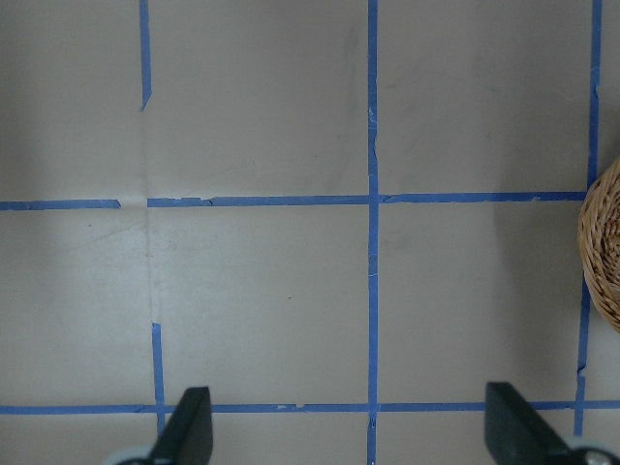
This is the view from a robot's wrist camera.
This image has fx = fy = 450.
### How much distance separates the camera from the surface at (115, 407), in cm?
52.1 centimetres

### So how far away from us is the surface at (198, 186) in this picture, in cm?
49.3 centimetres

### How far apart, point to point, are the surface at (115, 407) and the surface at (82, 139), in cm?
30.7 centimetres

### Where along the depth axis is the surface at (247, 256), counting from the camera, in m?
0.501 metres

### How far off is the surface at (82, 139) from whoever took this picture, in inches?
19.3 inches

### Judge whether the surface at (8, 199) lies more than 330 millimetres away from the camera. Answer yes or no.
Yes

